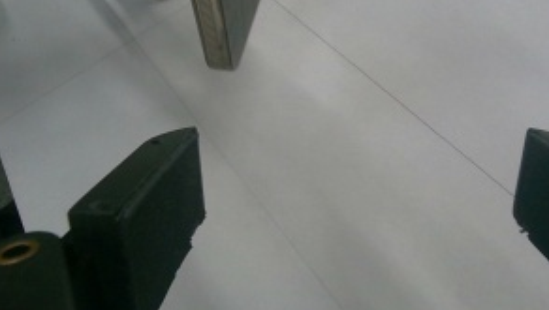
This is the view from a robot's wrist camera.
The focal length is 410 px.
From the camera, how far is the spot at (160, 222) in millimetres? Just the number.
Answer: 81
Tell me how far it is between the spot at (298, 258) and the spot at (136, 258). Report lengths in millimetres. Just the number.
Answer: 127
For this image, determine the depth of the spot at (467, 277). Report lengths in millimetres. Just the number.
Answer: 167
